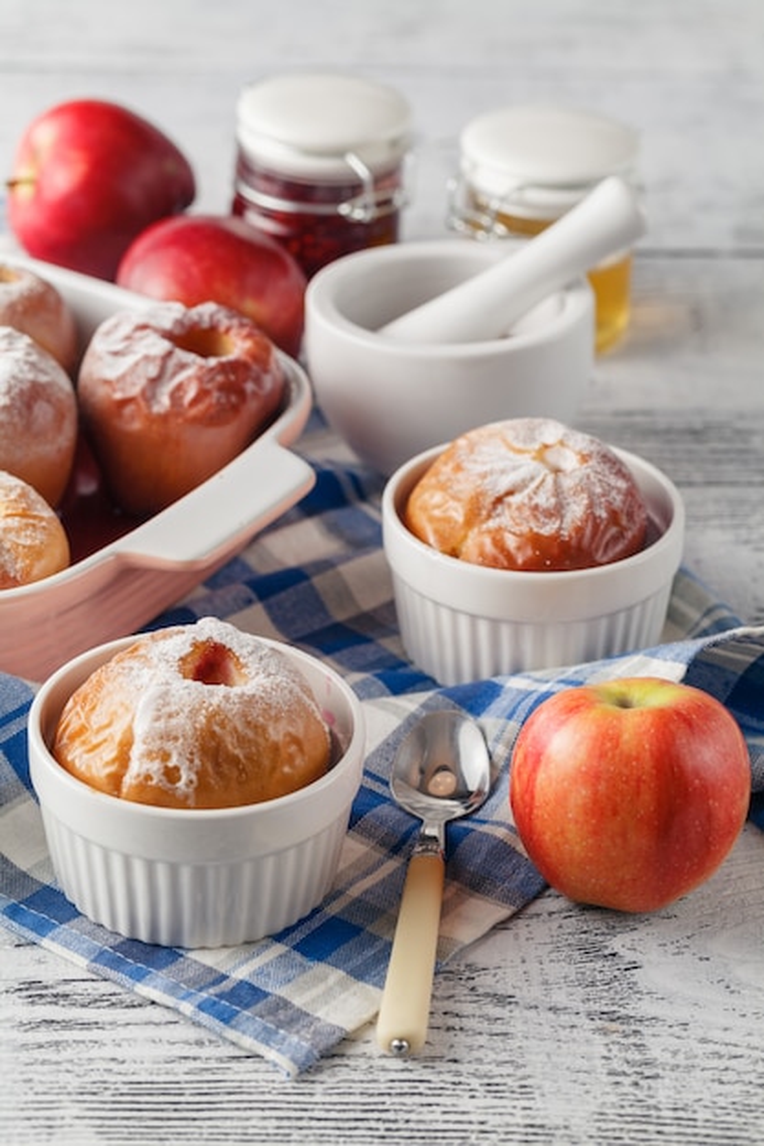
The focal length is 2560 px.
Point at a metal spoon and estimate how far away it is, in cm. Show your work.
Pixel: (436, 799)
Endpoints: (400, 1055), (451, 711)
Apparent span = sqrt((451 - 400)**2 + (1055 - 711)**2) = 348 px
True span ~ 10.5 cm
Distance = focal length * true span / apparent span = 2560 * 10.5 / 348 = 77.2 cm
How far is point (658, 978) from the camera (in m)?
0.720
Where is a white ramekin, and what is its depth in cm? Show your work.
Pixel: (195, 846)
Endpoints: (48, 835), (345, 832)
Apparent span = sqrt((345 - 48)**2 + (835 - 832)**2) = 297 px
True span ~ 8.3 cm
Distance = focal length * true span / apparent span = 2560 * 8.3 / 297 = 71.5 cm
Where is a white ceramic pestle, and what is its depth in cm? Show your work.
Pixel: (528, 271)
Endpoints: (398, 341), (638, 204)
Apparent span = sqrt((638 - 398)**2 + (341 - 204)**2) = 276 px
True span ~ 10.2 cm
Distance = focal length * true span / apparent span = 2560 * 10.2 / 276 = 94.6 cm
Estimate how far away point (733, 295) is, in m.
1.174
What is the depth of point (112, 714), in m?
0.710
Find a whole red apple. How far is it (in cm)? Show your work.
Pixel: (629, 791)
Endpoints: (519, 832), (746, 747)
Apparent span = sqrt((746 - 519)**2 + (832 - 747)**2) = 242 px
True span ~ 6.8 cm
Distance = focal length * true span / apparent span = 2560 * 6.8 / 242 = 71.9 cm
